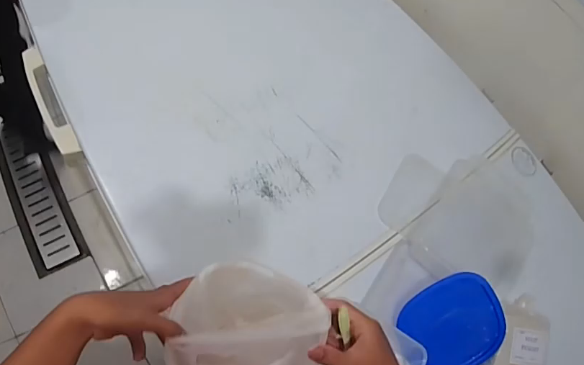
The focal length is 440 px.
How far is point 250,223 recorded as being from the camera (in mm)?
710

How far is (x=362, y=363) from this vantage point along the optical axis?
46.5cm

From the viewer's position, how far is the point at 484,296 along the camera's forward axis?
643 millimetres

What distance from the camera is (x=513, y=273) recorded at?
29.92 inches

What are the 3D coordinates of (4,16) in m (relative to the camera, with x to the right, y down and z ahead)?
(-1.013, -0.570, 1.244)

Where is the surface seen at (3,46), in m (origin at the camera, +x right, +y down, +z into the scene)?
(-1.054, -0.480, 1.314)

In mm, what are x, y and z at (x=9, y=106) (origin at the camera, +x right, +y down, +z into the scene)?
(-1183, -297, 1568)

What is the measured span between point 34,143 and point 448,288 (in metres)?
1.64

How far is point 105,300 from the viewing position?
407 mm

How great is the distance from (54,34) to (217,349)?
2.397 ft

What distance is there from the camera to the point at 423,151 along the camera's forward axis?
84.1 cm

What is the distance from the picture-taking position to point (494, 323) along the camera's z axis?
2.116 ft

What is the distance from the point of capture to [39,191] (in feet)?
5.10

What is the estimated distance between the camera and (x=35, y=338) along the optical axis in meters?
0.37
